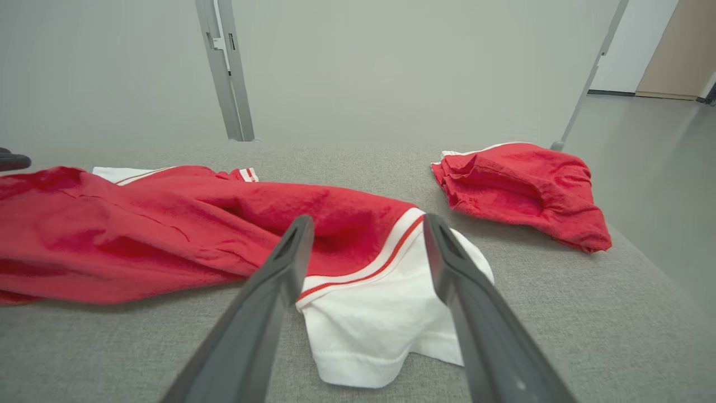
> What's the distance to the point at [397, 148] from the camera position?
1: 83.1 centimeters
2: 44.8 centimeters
2
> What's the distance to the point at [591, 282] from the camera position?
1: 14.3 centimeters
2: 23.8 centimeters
2
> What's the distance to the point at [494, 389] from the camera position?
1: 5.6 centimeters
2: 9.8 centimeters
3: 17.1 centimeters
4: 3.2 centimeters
1
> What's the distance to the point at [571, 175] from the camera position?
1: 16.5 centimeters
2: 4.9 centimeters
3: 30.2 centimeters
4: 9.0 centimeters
3
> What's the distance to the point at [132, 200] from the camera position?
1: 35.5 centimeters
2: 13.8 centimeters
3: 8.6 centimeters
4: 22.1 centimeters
4
